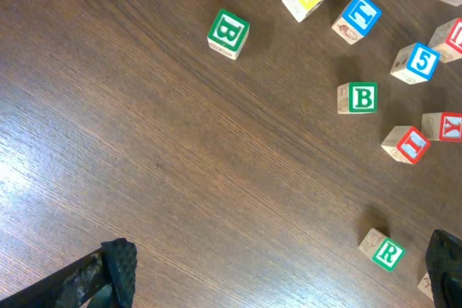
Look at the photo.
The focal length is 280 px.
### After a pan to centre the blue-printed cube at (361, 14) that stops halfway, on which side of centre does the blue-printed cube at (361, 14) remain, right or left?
right

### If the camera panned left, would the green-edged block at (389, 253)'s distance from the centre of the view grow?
yes

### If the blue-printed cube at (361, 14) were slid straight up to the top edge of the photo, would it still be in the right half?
yes

